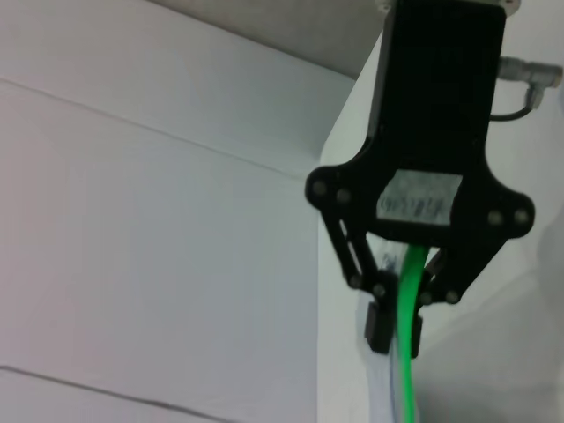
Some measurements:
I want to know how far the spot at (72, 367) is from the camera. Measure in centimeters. 51.4 centimeters
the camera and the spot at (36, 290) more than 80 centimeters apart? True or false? false
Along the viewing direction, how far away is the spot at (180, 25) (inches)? 41.7 inches
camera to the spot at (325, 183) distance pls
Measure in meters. 0.150 meters
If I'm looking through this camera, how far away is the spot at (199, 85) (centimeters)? 93.1 centimeters
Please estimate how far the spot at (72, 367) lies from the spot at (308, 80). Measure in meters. 0.741 meters
